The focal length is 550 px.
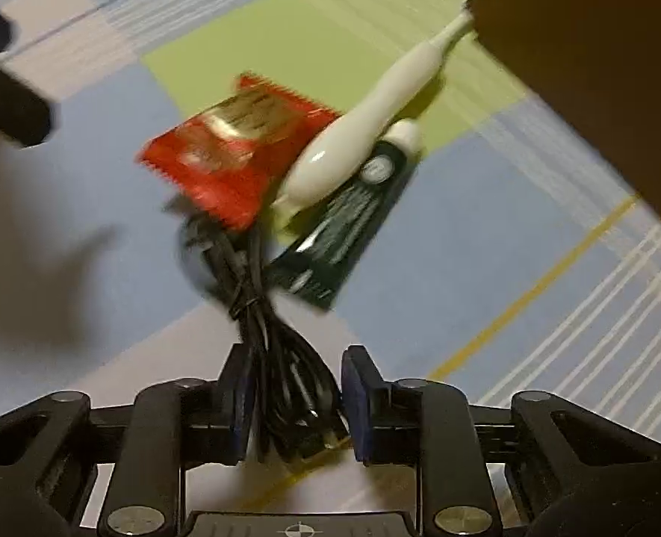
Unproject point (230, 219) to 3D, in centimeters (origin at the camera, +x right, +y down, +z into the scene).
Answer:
(-3.4, -1.7, 18.7)

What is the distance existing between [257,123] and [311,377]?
10.3 cm

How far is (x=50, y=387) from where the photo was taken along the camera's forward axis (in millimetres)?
181

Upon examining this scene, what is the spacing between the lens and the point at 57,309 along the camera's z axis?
19.6cm

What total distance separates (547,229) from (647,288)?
0.046m

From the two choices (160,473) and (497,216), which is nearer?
(160,473)

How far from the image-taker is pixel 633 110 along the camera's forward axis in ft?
0.602

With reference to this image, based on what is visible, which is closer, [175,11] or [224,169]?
[224,169]

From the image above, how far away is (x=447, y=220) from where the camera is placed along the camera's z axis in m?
0.206

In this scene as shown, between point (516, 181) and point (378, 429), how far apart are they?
0.485ft

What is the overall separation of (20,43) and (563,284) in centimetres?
32.6

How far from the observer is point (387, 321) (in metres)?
0.187

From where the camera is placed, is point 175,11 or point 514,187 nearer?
point 514,187

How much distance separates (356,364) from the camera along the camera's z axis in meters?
0.121

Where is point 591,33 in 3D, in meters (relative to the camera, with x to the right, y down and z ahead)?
(0.101, -0.087, 0.183)

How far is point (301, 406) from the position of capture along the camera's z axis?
13.2cm

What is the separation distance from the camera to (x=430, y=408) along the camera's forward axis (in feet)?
0.293
